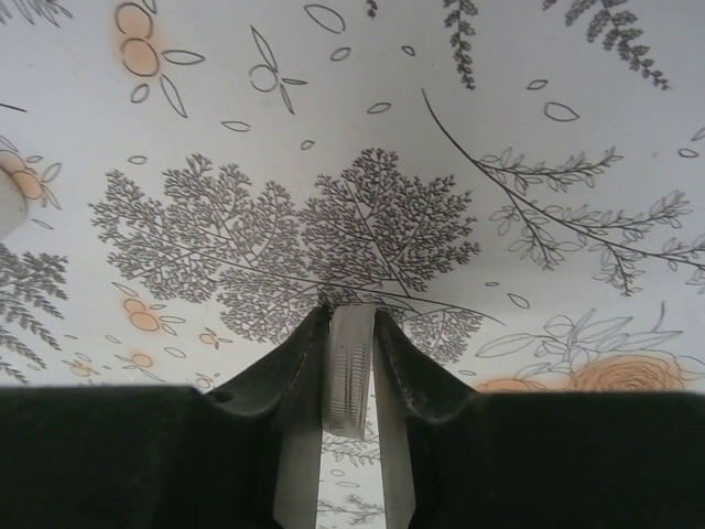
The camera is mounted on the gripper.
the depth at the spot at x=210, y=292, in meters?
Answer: ~0.151 m
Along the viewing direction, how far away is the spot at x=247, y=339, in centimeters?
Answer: ~16.4 cm
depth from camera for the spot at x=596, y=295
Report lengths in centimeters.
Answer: ~13.4 cm
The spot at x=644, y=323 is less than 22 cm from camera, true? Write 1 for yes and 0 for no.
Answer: 1
